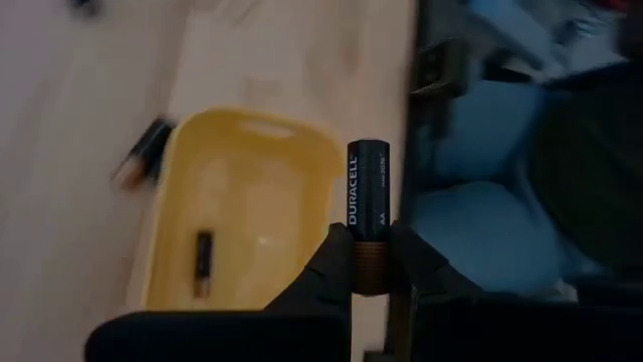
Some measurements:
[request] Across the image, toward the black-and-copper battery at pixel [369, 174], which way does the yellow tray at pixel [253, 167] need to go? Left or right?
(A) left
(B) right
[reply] (B)
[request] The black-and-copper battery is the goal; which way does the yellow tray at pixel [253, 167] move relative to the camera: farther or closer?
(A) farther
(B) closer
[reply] (B)
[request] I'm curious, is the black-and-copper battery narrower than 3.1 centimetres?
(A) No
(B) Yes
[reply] (B)
